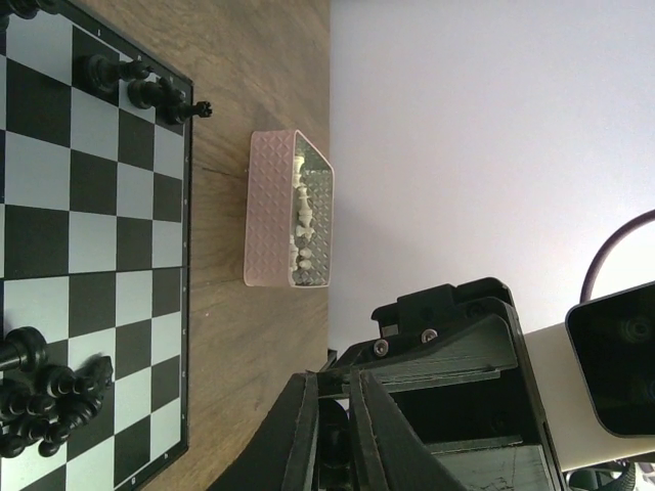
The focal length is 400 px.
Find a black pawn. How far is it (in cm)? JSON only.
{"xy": [24, 352], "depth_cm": 16.4}
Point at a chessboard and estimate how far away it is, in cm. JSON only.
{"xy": [96, 173], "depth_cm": 21.7}
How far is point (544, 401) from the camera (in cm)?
15.6
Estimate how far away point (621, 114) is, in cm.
67.5
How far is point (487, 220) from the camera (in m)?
0.734
